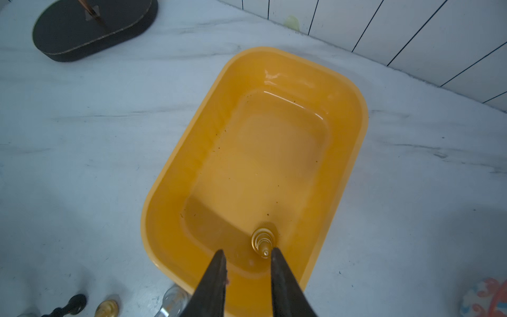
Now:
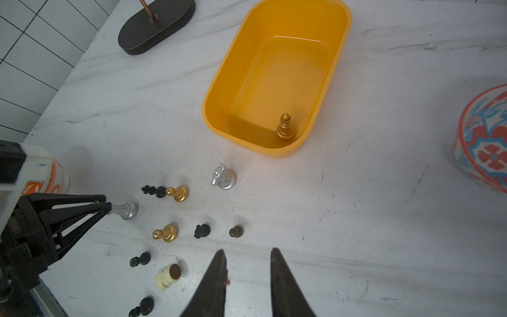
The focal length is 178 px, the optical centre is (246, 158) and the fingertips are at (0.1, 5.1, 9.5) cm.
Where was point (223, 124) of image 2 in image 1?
[178, 212]
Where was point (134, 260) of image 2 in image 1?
out of view
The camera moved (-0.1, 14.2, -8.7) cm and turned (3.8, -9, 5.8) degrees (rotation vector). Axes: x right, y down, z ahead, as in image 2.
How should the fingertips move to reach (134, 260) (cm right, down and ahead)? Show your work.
Match in image 1: out of view, so can't triangulate
Depth by eye: about 27.0 cm
Right of the camera: about -17.0 cm
Down from the camera: about 14.5 cm
Offset = (right, down, depth) - fingertips = (-17.0, 14.5, 27.0) - (0.1, 5.1, 9.5) = (-17.1, 9.4, 17.5) cm
Between the fingers? no
